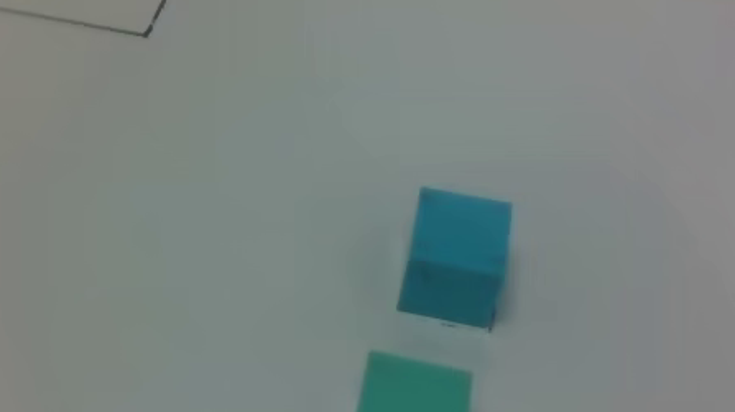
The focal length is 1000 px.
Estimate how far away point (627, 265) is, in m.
0.452
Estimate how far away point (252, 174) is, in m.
0.466
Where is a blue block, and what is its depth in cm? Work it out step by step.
Position in the image: (461, 243)
Edges: (446, 319), (469, 198)
Apparent size = sqrt((469 - 446)^2 + (319 - 198)^2) = 123 px
Real size: about 5.1 cm
Depth = focal length * real size / apparent size = 1000 * 5.1 / 123 = 41.5 cm
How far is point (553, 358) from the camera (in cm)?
41.6
